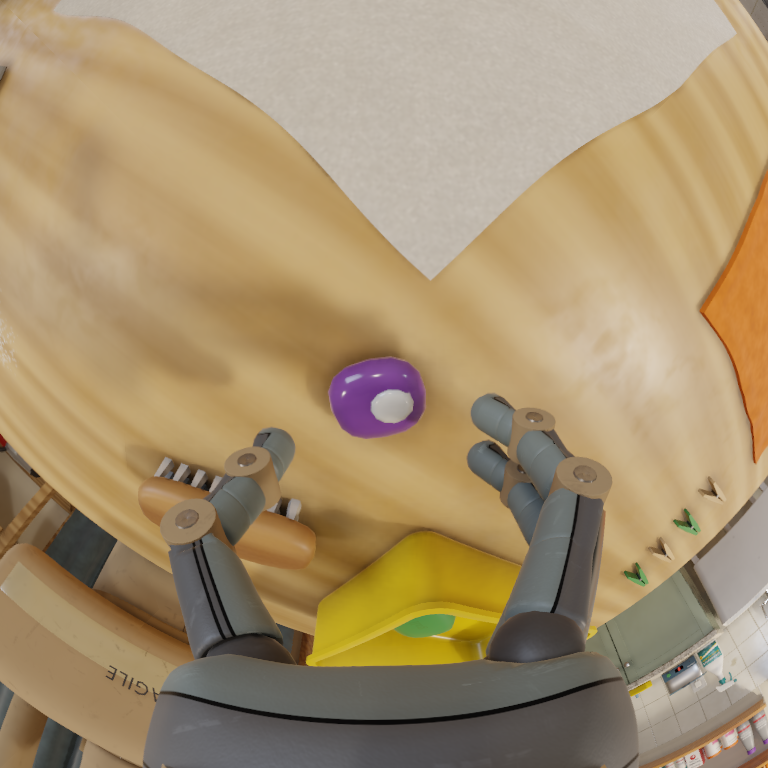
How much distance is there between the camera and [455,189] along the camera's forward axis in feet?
0.37

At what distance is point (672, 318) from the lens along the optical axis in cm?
13.5

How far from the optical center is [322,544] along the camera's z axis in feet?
0.66

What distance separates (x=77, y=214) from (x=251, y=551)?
21.0 cm

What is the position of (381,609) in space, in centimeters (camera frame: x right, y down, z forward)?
(-0.1, 13.2, 16.4)

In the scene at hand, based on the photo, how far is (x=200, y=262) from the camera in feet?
0.41

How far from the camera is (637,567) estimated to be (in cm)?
23.6

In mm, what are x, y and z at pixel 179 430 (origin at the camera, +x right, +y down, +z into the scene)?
(-115, 26, 162)

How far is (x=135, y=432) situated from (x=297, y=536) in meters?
0.12

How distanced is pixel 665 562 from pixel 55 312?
60.7 cm

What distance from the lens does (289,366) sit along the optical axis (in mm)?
147

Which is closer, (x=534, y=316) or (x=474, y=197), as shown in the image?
(x=474, y=197)

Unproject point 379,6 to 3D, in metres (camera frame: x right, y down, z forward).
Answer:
(-0.002, -0.159, 0.075)

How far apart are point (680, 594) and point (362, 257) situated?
178.8 cm

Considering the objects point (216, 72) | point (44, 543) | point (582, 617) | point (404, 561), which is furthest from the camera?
point (44, 543)

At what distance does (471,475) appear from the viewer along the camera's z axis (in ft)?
0.57

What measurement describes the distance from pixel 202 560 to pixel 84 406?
0.610 feet

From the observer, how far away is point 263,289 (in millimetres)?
131

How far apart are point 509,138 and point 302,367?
0.14 metres

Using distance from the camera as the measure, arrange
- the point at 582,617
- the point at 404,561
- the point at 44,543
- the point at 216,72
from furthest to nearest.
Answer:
1. the point at 44,543
2. the point at 404,561
3. the point at 216,72
4. the point at 582,617

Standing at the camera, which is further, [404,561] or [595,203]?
[404,561]

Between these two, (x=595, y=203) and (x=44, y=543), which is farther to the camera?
(x=44, y=543)

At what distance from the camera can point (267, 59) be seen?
0.09 meters
